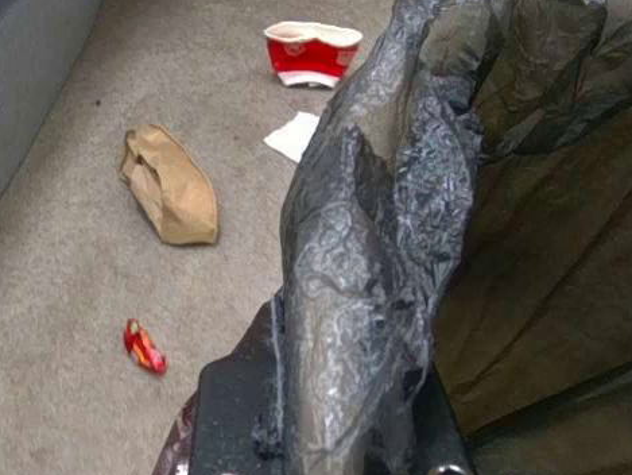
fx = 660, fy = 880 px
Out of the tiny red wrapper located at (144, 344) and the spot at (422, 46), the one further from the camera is the tiny red wrapper located at (144, 344).
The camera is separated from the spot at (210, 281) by 825mm.
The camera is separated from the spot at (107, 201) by 901mm.
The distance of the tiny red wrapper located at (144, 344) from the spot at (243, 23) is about 681mm.
